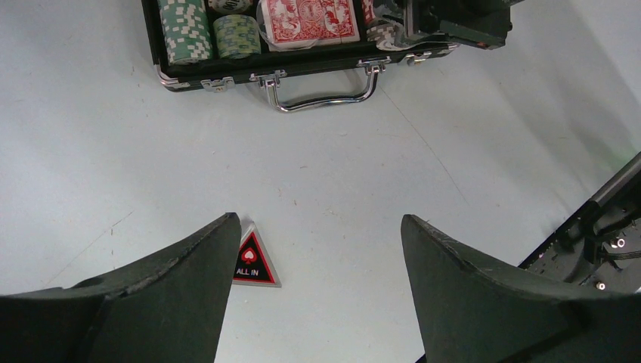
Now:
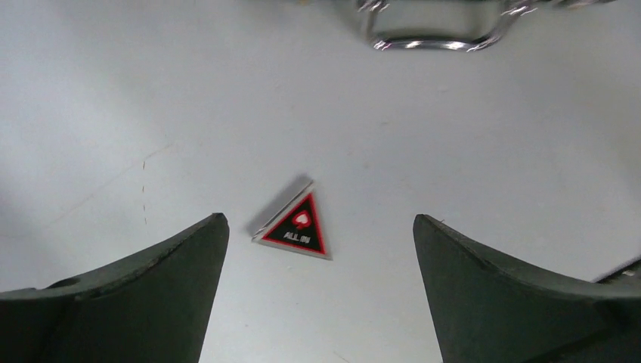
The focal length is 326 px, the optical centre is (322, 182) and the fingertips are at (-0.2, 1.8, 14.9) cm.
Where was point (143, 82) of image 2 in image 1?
[106, 166]
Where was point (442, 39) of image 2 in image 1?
[333, 98]
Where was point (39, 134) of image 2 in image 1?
[23, 220]
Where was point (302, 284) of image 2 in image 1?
[260, 314]
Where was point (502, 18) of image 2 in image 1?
[369, 78]
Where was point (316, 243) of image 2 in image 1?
[265, 275]
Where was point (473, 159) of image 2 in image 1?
[381, 183]
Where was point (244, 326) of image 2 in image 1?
out of view
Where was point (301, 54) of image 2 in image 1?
[228, 125]
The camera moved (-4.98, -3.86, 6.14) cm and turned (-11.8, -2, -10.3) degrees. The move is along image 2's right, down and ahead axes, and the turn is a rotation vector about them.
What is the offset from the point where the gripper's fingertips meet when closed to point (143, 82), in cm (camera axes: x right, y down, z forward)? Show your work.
Same point in image 1: (106, 166)
Lens distortion: small
With the camera's turn undone = (106, 166) rotated by (11.8, 2, 10.3) degrees = (125, 60)
Parallax in y = 60 − 82 = -22 px
Pixels from centre = 60 − 182 = -122 px
Depth = (focal length × move down − pixels from centre × move ahead) ÷ parallax = (326 × (-3.86) − (-122) × 6.14) ÷ (-22) = (-1258.36 − (-749.08)) ÷ (-22) = -509.28 ÷ (-22) = 23.1 cm
Right of the camera ≈ -12.8 cm
Down from the camera ≈ -7.2 cm
Offset = (right, down, depth) − fingertips = (-12.8, -7.2, 23.1) − (-0.2, 1.8, 14.9) = (-12.6, -9.0, 8.2) cm
If I closed now, would that point be between the fingertips? no
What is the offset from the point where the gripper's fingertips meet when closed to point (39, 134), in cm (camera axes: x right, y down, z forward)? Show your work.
Same point in image 1: (23, 220)
Lens distortion: small
With the camera's turn undone = (23, 220) rotated by (11.8, 2, 10.3) degrees = (43, 101)
Parallax in y = 101 − 134 = -33 px
Pixels from centre = 101 − 182 = -81 px
Depth = (focal length × move down − pixels from centre × move ahead) ÷ parallax = (326 × (-3.86) − (-81) × 6.14) ÷ (-33) = (-1258.36 − (-497.34)) ÷ (-33) = -761.02 ÷ (-33) = 23.1 cm
Right of the camera ≈ -20.3 cm
Down from the camera ≈ -3.5 cm
Offset = (right, down, depth) − fingertips = (-20.3, -3.5, 23.1) − (-0.2, 1.8, 14.9) = (-20.1, -5.3, 8.2) cm
If I closed now, would that point be between the fingertips? no
